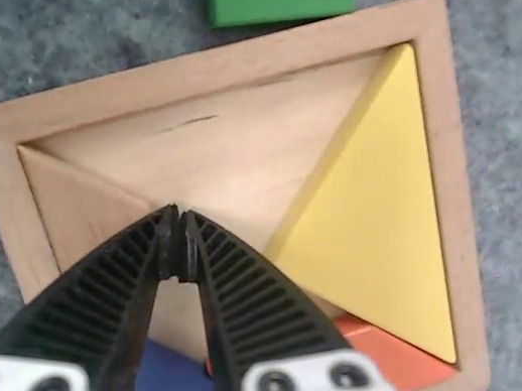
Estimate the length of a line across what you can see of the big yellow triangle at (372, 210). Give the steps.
Actual size ≈ 4.3 cm
Edges: (281, 224), (435, 202)
Size in the image = √((435 − 281)² + (224 − 202)²) = 156 px
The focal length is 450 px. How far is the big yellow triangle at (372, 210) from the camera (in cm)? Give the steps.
Distance = focal length × actual size / size in the image = 450 × 4.3 / 156 = 12.4 cm
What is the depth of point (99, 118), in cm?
11.1
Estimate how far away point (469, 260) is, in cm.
13.3
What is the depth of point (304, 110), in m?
0.12
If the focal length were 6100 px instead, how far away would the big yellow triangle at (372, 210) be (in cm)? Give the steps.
Distance = focal length × actual size / size in the image = 6100 × 4.3 / 156 = 168.1 cm
